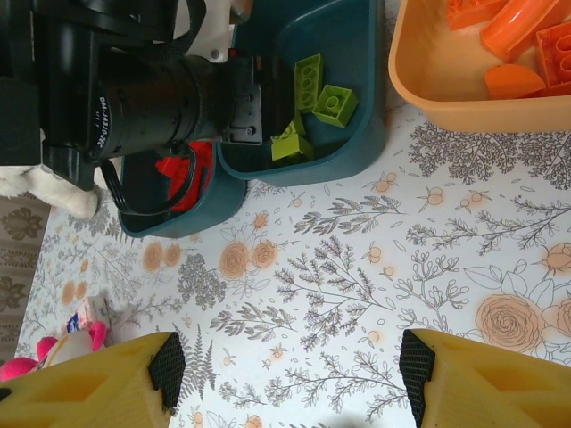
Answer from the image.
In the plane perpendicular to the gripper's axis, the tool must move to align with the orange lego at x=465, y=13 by 15.2 centimeters right and 10.2 centimeters up.
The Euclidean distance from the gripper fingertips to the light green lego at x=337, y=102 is 28.3 centimeters.
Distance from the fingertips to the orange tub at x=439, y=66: 30.3 centimeters.
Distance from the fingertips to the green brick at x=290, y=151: 26.3 centimeters.
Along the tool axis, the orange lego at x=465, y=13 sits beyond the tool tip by 26.7 centimeters.
